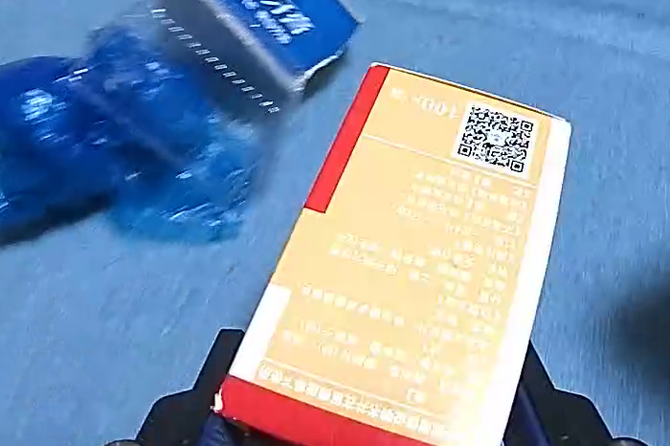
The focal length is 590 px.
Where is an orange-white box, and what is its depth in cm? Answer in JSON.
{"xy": [380, 355], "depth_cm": 9.6}
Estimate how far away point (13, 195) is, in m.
0.220
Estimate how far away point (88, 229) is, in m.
0.234
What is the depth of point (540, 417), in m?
0.089
